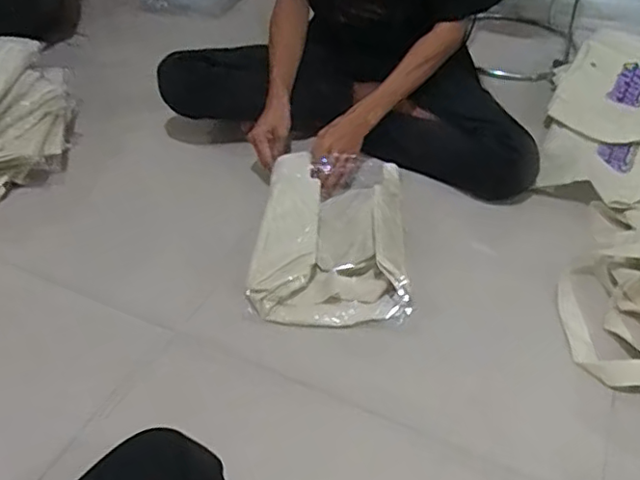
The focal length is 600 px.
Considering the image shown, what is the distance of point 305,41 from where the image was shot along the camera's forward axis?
1.14m

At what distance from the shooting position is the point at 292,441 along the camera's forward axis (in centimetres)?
73.4

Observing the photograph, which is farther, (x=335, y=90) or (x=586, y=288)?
(x=335, y=90)

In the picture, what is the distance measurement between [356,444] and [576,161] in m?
0.67

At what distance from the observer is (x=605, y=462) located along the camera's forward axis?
0.69m

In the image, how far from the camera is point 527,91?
129.4 centimetres

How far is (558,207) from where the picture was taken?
1.02m

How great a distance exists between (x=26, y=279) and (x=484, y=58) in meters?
1.18

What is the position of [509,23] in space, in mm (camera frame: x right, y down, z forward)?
(475, -543, 1491)

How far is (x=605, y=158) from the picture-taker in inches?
43.62

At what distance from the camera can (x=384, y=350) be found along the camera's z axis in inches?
32.22

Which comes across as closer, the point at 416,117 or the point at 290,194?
the point at 290,194

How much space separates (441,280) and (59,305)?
0.62 m

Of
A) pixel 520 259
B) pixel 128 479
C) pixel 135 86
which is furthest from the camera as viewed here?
pixel 135 86

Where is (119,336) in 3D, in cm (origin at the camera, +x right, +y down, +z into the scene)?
(-30.3, 14.6, 90.9)

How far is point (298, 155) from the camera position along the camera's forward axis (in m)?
1.01

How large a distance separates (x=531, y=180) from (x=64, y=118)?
2.882 feet

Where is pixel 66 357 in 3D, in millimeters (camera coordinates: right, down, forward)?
(-381, 176, 910)

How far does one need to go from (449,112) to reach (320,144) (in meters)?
0.26

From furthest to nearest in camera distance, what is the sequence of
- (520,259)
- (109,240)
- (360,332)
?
1. (109,240)
2. (520,259)
3. (360,332)

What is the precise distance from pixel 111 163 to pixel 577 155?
87.0 centimetres

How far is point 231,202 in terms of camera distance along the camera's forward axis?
1149 millimetres

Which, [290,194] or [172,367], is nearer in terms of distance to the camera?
[172,367]
